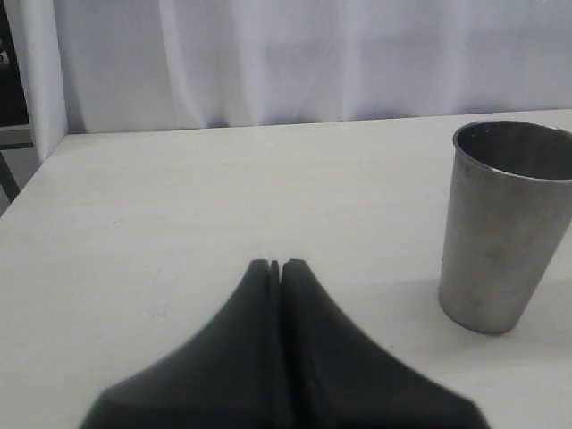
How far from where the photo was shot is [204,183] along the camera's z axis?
0.541m

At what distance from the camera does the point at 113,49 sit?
61.1cm

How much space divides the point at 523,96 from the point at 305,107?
1.150 ft

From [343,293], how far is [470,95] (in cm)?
47.3

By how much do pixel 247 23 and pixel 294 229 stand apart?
0.318m

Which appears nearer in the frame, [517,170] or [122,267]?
[517,170]

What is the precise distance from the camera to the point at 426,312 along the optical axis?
0.355 metres

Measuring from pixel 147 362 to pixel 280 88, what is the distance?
0.452m

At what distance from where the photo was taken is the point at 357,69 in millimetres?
659

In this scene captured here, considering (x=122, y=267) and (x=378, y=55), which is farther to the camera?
(x=378, y=55)

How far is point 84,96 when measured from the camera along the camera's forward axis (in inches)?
25.37

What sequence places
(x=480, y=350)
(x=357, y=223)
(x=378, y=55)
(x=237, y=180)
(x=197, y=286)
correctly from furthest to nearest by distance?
(x=378, y=55), (x=237, y=180), (x=357, y=223), (x=197, y=286), (x=480, y=350)

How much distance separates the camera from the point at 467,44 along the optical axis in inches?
25.87

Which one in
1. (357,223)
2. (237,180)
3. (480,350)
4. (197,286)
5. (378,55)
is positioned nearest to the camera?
(480,350)

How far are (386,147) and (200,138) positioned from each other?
0.886 feet

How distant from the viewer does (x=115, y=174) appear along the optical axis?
569 mm

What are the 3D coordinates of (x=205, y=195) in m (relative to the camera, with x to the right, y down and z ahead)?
(-0.093, 0.001, 0.516)

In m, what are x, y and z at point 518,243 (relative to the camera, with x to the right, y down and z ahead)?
(0.150, 0.032, 0.284)

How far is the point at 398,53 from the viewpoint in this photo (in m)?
0.652

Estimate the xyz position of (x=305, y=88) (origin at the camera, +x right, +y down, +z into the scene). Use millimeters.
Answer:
(32, -161, 667)

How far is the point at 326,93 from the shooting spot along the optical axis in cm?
67.4

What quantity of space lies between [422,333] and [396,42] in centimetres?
45.2

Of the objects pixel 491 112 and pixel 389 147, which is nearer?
pixel 389 147
